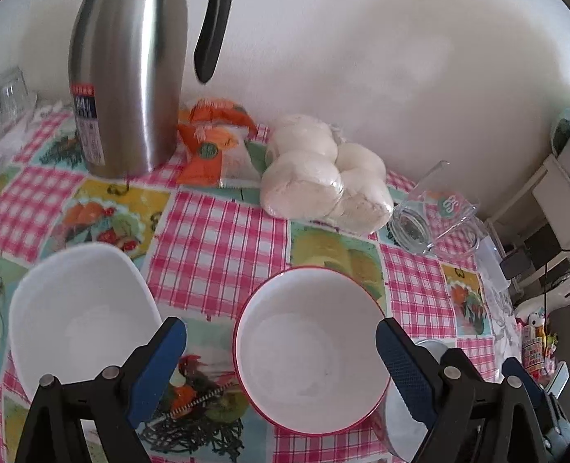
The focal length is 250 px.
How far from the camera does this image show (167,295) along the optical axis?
0.184 meters

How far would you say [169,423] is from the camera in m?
0.128

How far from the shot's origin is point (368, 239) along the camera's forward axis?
0.299 metres

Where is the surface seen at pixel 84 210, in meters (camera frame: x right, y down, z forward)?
(-0.203, -0.025, 0.195)

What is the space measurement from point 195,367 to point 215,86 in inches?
15.11

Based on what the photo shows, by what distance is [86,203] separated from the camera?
0.657ft

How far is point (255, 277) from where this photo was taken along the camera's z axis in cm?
21.9

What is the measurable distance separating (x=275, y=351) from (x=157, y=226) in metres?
0.155

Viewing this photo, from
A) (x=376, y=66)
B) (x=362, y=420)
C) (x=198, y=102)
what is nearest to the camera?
(x=362, y=420)

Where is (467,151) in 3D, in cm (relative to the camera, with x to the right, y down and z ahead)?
(37.9, -17.5, 40.7)

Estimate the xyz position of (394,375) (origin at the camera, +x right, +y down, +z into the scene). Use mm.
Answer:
(45, 58, 84)

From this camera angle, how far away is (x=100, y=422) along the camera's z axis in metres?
0.038

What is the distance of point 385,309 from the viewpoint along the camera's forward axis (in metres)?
0.244

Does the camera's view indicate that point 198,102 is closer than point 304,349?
No

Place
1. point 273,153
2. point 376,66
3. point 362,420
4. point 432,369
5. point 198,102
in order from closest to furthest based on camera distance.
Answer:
point 432,369 → point 362,420 → point 273,153 → point 198,102 → point 376,66

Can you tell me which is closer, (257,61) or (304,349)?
(304,349)

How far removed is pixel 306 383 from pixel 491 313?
0.374 m

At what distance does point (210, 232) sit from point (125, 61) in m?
0.181

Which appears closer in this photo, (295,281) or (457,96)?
(295,281)

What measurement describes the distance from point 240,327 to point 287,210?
14.4 cm

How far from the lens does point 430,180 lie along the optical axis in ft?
0.873

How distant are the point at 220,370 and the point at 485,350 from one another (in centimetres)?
38.0

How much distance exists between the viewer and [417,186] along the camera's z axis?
0.951ft
